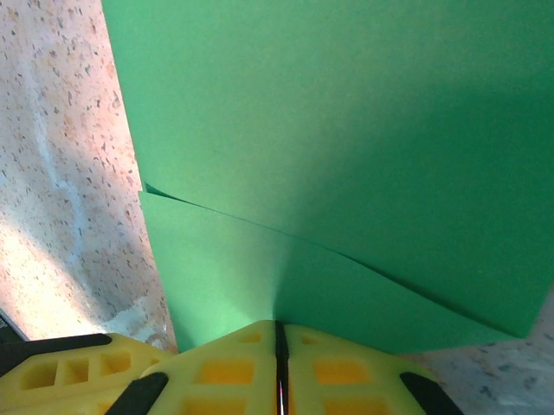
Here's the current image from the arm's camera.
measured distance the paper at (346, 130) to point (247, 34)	3cm
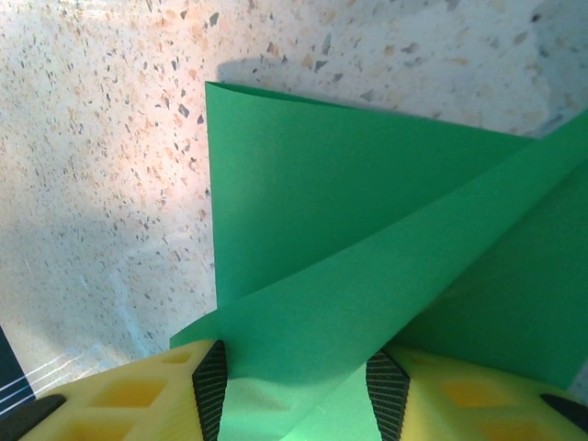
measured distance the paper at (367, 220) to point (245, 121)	4cm
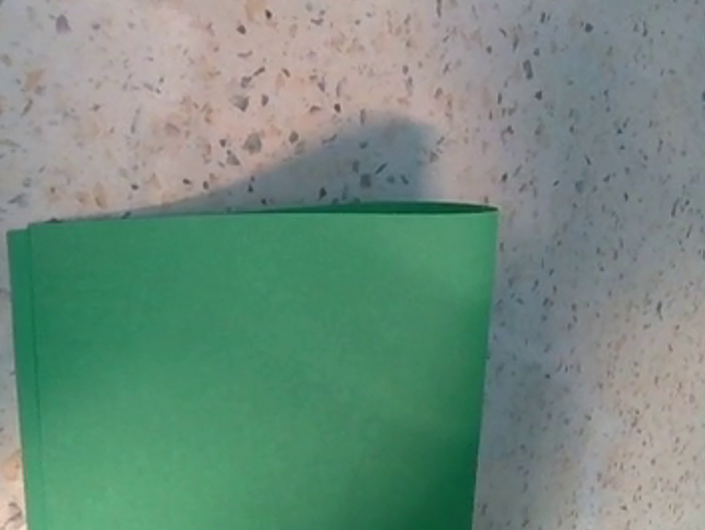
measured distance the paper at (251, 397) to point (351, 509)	3cm
